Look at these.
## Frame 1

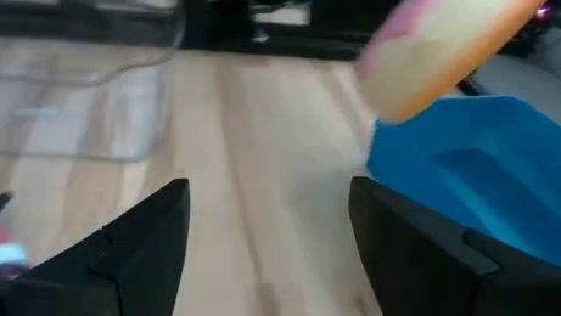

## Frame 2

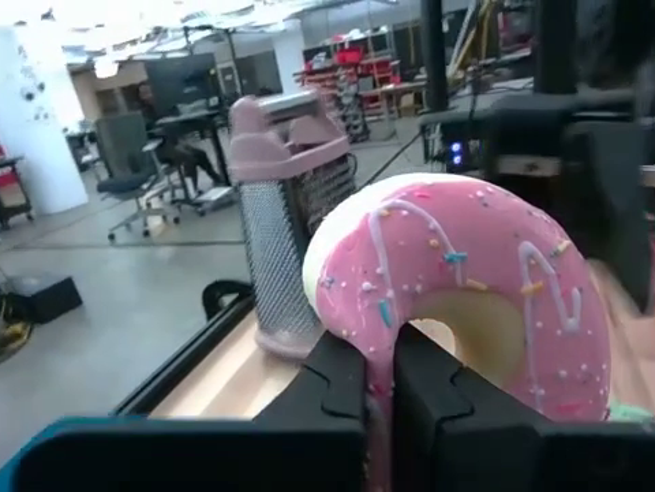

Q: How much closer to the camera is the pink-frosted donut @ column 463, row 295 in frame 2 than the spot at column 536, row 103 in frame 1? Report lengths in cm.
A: 254.2 cm
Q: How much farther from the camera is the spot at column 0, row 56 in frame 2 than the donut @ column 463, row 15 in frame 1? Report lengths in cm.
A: 456.1 cm
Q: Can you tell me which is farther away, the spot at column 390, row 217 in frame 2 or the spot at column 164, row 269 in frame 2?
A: the spot at column 164, row 269 in frame 2
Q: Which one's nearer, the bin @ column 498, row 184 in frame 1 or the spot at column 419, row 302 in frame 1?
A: the spot at column 419, row 302 in frame 1
